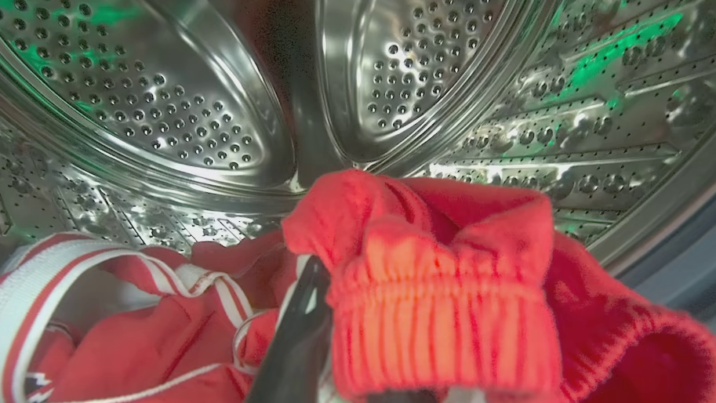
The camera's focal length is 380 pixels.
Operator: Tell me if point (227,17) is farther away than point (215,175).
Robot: nope
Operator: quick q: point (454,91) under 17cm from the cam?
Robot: nope
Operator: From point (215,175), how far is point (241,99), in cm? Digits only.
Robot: 9
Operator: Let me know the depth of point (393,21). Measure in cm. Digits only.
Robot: 35
